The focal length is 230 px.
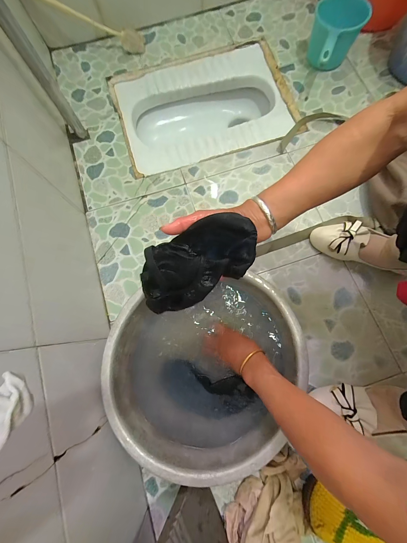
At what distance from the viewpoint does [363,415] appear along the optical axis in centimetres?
42.6

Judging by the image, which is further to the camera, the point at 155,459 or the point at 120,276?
the point at 120,276

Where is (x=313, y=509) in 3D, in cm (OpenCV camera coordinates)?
(19.3, 41.6, 40.1)

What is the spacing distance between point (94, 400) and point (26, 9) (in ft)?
3.433

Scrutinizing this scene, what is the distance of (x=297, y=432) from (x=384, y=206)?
51.0cm

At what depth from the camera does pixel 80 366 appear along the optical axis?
1.329 feet

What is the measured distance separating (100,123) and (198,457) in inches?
34.02

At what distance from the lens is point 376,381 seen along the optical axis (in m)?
0.483

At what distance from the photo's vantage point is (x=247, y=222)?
28.2 cm

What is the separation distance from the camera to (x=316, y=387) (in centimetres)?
48.7

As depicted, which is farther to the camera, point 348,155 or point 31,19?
point 31,19

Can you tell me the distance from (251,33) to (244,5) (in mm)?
133

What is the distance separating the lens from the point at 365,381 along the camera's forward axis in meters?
0.482

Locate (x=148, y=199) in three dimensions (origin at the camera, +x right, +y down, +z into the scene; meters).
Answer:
(-0.148, -0.195, 0.621)

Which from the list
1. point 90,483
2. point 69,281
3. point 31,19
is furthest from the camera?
point 31,19

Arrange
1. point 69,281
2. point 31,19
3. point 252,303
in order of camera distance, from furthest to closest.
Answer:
point 31,19 → point 69,281 → point 252,303

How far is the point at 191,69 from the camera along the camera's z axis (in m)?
0.734

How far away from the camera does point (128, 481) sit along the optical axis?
0.415 m

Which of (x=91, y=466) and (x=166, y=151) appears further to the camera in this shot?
(x=166, y=151)

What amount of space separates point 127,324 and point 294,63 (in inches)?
35.19

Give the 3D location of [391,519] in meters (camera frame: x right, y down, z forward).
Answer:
(0.154, 0.202, 0.187)

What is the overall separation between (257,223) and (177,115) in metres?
0.681

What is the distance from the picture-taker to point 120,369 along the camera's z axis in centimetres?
42.5
